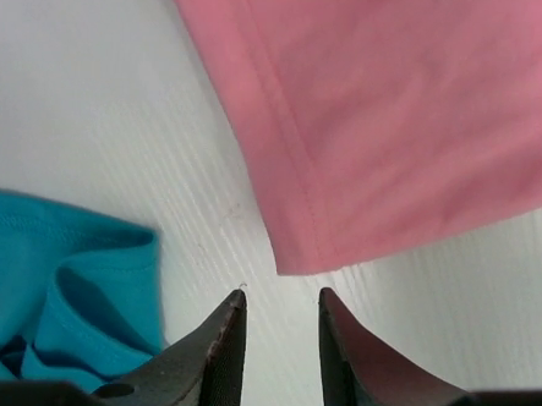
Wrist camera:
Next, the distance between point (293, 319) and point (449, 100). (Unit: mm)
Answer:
Approximately 116mm.
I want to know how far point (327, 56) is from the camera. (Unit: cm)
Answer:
18.4cm from the camera.
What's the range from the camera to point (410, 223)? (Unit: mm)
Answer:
Roughly 199mm.
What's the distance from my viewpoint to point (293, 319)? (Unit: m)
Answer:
Point (293, 319) sits about 0.221m away.
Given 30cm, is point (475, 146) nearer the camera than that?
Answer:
yes
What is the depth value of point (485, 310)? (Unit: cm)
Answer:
Estimated at 20.7cm.
